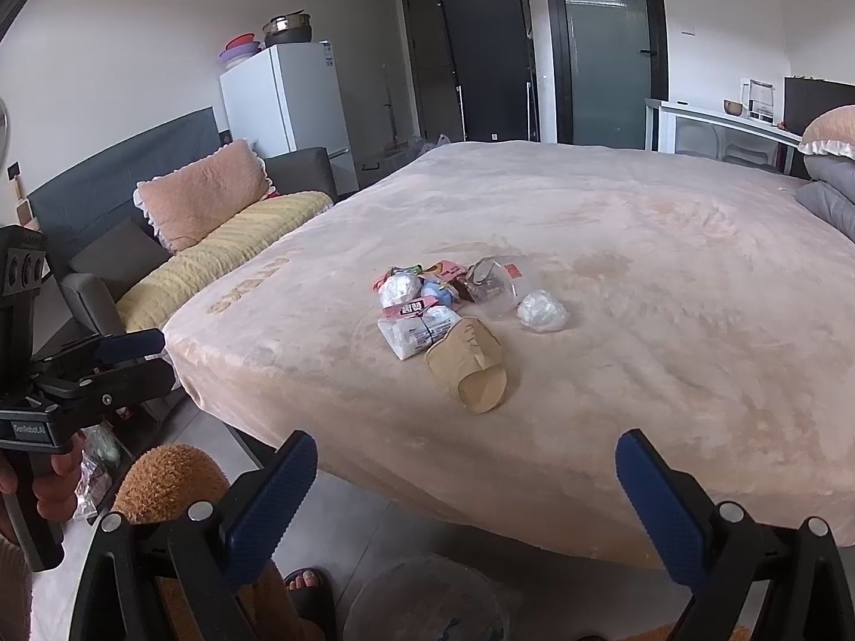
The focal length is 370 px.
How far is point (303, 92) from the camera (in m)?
1.492
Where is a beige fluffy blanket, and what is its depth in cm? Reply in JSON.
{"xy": [731, 327], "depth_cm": 37.0}
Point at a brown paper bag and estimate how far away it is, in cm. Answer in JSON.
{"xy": [465, 359], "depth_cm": 31.7}
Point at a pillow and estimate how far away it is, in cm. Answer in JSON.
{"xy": [186, 203], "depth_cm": 118.4}
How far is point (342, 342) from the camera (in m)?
0.421
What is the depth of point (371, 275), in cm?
55.4
